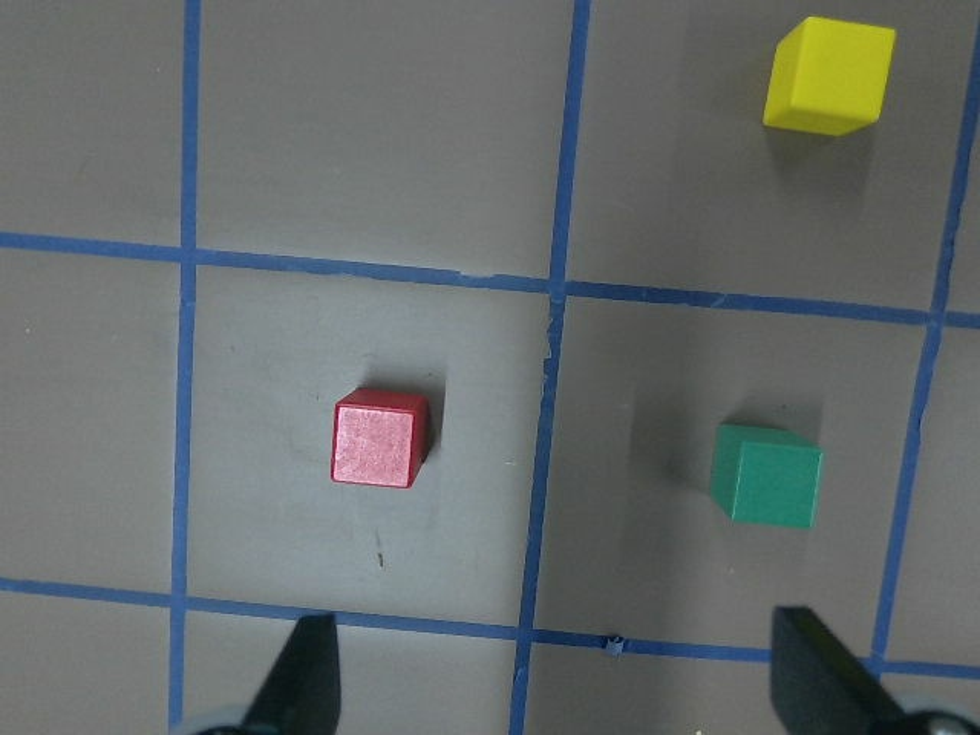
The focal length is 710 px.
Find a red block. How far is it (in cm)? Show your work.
Position in the image: (378, 424)
Endpoints: (375, 483), (384, 390)
Size in the image = sqrt((384 - 375)^2 + (483 - 390)^2) = 93 px
Physical size ≈ 5.9 cm
Depth = focal length * physical size / size in the image = 710 * 5.9 / 93 = 45.0 cm
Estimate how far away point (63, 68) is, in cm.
44.1
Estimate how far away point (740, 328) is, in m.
0.453
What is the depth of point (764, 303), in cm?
45.1
